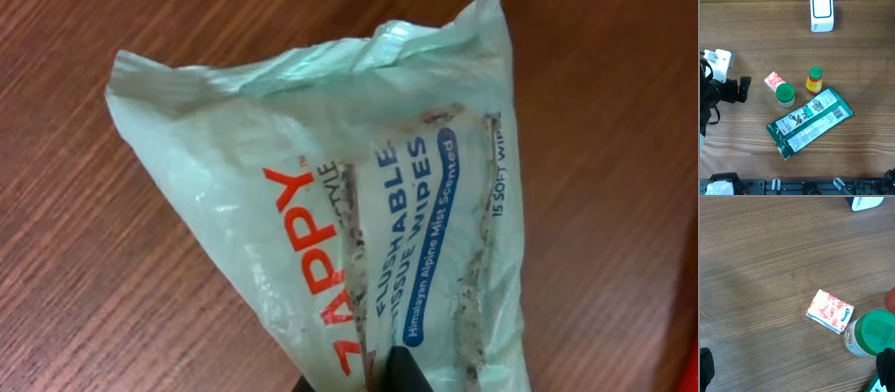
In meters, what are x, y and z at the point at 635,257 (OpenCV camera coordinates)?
(0.082, 0.017, 0.121)

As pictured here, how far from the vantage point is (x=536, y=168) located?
4.75 inches

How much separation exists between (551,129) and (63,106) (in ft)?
0.432

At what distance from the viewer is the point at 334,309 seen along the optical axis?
70mm

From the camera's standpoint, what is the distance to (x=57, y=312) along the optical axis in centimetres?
11.8

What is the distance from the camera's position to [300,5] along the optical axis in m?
0.119

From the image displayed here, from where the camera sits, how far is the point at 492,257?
0.108 m

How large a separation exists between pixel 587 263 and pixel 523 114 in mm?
46

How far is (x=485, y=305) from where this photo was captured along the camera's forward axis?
0.108m

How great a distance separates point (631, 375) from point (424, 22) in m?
0.116

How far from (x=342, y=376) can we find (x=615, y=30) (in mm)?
119

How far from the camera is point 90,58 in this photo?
0.119 metres

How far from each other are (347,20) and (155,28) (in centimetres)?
5.1

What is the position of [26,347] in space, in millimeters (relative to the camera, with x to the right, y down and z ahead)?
(-86, 40, 118)

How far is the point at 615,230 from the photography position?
12.1 cm

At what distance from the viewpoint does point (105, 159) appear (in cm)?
11.9

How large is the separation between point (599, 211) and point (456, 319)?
0.053 metres

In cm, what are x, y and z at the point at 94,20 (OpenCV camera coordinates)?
(-6.7, -4.6, 11.9)
